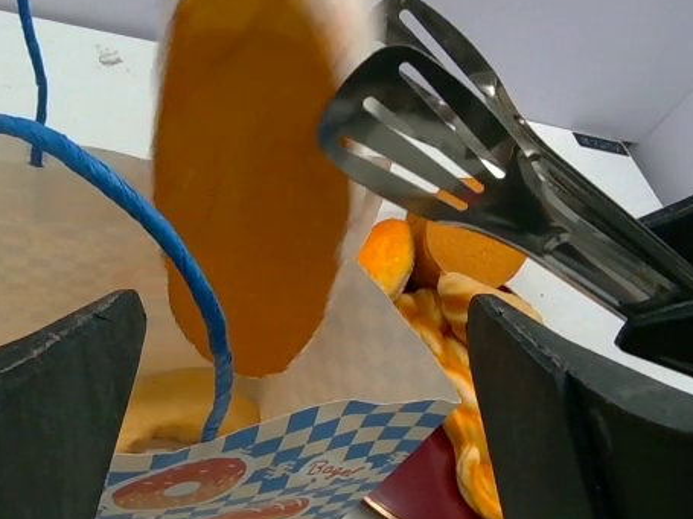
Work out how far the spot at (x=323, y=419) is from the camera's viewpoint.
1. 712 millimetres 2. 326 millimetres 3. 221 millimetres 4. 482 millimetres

3

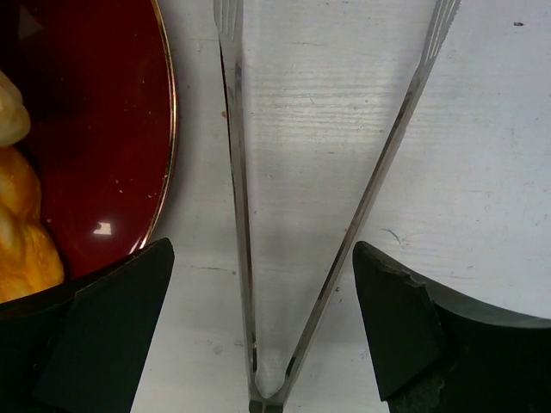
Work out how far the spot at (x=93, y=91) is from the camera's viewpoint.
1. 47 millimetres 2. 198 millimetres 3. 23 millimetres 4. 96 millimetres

2

